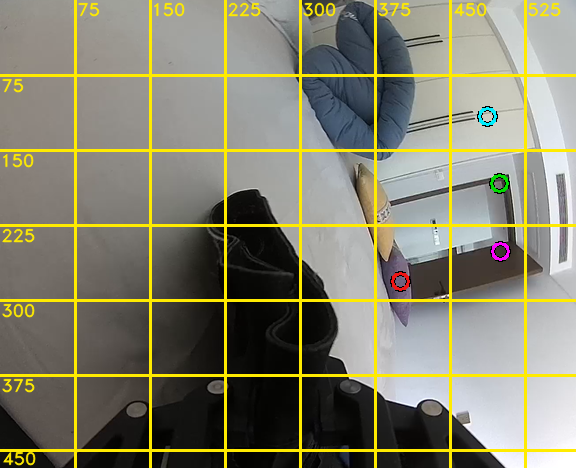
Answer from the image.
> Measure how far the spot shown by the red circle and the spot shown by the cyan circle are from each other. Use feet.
7.4 feet
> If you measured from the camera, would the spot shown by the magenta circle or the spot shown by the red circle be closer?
The spot shown by the red circle
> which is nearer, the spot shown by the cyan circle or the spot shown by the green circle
The spot shown by the cyan circle
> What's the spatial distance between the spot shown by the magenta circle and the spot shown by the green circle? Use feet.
3.2 feet
